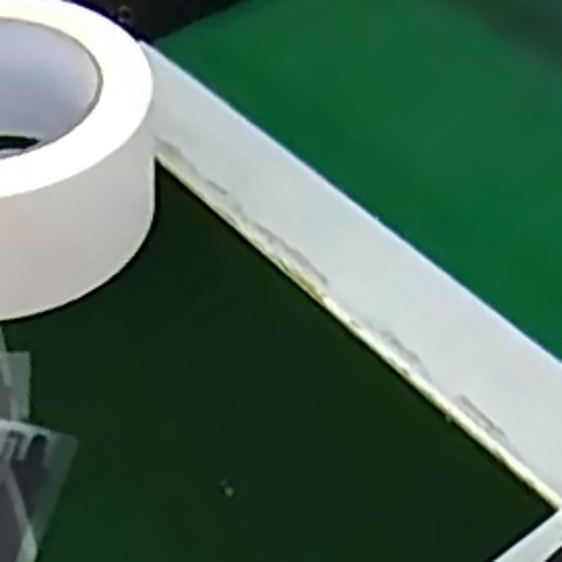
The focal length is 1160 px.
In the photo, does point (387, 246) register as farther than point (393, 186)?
No

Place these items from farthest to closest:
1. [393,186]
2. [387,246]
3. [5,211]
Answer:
[393,186], [387,246], [5,211]

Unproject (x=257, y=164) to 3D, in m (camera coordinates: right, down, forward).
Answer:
(-0.009, -0.042, 0.411)

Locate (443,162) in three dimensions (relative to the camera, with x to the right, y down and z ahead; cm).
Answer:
(8.0, -5.9, 57.0)

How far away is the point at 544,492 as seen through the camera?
1.093 feet

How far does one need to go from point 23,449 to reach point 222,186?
0.128m

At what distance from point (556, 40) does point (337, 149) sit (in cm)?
12.3

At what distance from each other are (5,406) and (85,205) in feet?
0.219

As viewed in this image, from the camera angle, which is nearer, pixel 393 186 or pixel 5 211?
pixel 5 211

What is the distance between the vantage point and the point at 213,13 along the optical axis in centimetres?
53.0

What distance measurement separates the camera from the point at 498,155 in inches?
22.53

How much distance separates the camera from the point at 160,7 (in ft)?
1.656

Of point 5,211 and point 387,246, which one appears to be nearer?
point 5,211

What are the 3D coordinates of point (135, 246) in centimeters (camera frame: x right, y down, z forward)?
(-5.0, -1.2, 39.7)

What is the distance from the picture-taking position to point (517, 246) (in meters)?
0.572

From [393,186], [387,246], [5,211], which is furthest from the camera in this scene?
[393,186]

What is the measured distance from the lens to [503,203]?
1.876ft

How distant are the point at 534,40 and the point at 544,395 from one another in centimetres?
26.7

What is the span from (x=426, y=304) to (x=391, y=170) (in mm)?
200

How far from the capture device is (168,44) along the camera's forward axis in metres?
0.505

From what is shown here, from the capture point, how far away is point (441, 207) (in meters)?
0.572

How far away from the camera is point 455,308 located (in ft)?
1.242

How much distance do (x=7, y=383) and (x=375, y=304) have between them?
0.395 ft
